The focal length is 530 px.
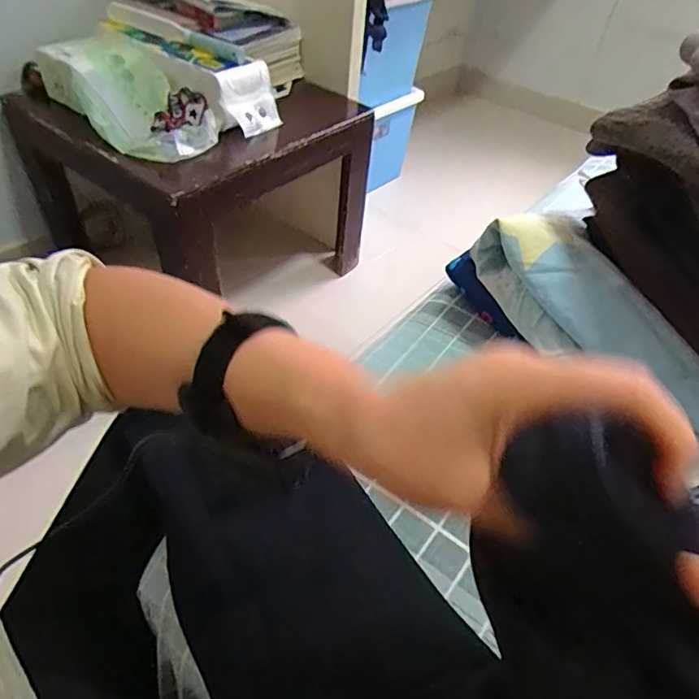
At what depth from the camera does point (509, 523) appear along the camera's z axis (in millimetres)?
222

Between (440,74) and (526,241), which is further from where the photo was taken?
(440,74)

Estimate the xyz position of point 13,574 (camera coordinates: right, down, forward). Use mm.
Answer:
(-318, 213, 500)

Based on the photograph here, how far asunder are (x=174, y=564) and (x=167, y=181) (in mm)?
693

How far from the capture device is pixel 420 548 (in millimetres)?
464

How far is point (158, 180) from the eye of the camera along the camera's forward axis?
941 millimetres

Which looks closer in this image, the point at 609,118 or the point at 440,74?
the point at 609,118

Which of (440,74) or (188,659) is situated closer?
(188,659)

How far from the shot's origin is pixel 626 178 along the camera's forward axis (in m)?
0.58

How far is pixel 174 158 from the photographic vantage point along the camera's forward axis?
95.1 cm

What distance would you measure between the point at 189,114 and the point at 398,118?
31.42 inches

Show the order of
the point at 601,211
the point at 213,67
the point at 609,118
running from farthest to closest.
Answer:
the point at 213,67 → the point at 601,211 → the point at 609,118

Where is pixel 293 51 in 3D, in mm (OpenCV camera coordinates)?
(-127, -681, 1209)

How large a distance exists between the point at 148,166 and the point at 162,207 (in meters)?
0.08

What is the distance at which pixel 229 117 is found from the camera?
1017 mm

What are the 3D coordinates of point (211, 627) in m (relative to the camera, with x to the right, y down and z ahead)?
(-0.115, 0.232, 0.443)

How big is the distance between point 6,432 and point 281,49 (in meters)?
1.15

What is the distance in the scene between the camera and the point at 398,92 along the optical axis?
1.65 metres

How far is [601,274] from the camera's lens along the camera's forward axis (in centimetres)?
54.1

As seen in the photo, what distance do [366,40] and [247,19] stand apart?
11.24 inches

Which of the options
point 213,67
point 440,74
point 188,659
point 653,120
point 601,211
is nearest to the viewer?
point 188,659

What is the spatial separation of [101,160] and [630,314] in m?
0.90

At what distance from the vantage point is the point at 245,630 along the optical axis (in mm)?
436
